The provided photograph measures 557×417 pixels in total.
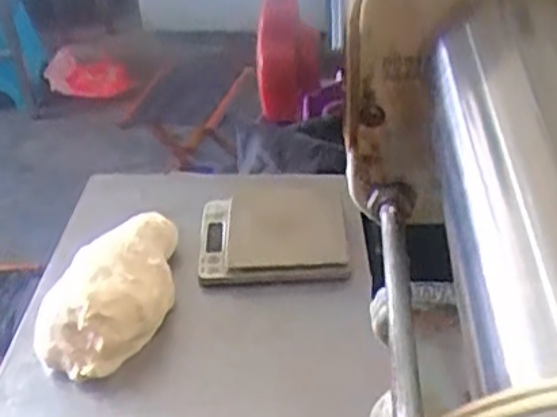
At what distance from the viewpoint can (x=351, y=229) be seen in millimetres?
660

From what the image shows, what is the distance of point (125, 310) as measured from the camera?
57.9 centimetres

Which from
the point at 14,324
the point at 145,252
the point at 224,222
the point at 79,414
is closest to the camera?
the point at 79,414

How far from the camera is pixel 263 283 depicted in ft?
2.111

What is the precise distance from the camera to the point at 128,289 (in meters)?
0.588

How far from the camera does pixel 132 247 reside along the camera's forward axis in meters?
0.614

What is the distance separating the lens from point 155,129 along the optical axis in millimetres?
2073

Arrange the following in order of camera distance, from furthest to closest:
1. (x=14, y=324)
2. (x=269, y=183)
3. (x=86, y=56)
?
1. (x=86, y=56)
2. (x=14, y=324)
3. (x=269, y=183)

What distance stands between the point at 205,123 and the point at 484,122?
1.642 meters

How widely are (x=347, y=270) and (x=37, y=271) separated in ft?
2.951

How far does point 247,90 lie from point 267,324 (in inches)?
42.50

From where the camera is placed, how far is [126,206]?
0.759 metres

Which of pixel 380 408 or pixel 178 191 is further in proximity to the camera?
pixel 178 191

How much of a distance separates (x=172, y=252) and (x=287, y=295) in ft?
0.341

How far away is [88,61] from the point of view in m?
2.493

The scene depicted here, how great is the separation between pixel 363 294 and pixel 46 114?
1627 mm

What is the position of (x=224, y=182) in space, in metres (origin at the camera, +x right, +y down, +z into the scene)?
(-0.052, -0.025, 0.754)

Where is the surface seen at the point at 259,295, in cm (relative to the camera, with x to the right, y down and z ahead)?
(-1.6, 7.2, 64.7)

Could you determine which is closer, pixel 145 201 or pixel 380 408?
pixel 380 408

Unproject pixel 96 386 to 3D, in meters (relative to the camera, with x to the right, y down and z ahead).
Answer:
(-0.130, 0.128, 0.560)

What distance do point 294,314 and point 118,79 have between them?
1818mm

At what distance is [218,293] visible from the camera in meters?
0.647

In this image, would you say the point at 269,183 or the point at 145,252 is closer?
the point at 145,252
